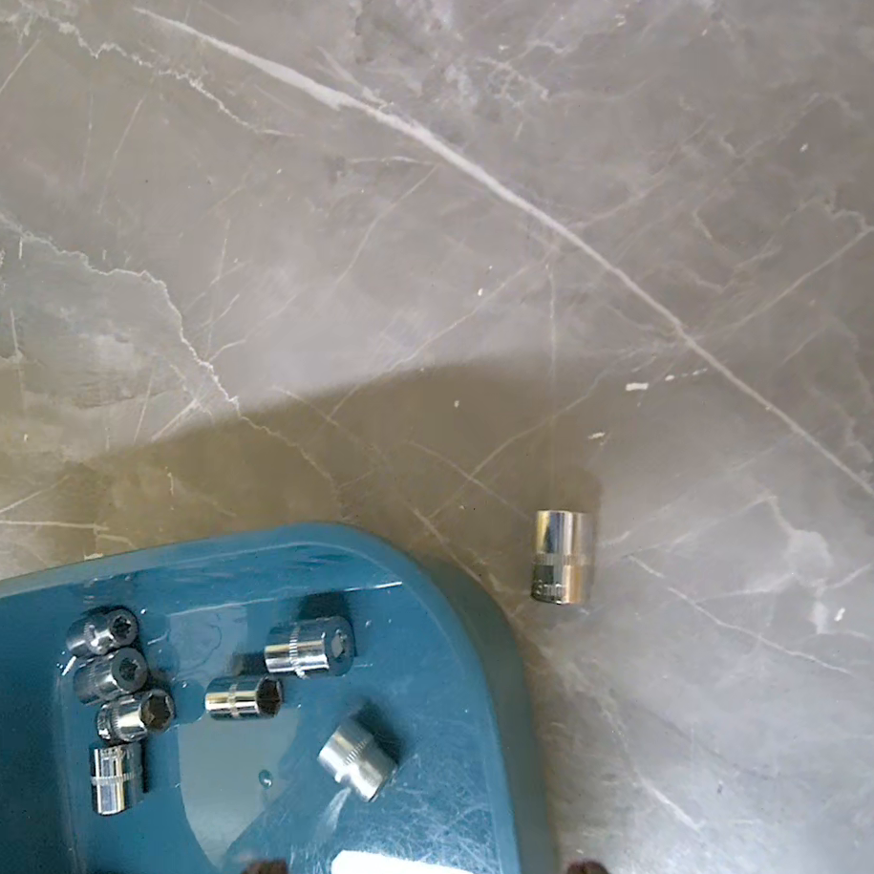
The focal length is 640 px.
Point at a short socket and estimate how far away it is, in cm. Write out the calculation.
Position in the image: (249, 696)
Edges: (204, 697), (281, 697)
Size in pixels = 281 - 204 = 77 px
Real size ≈ 3.1 cm
Distance from the camera = focal length * real size / size in pixels = 640 * 3.1 / 77 = 25.8 cm
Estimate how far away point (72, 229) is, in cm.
30.0
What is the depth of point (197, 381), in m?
0.269
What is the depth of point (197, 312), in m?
0.269
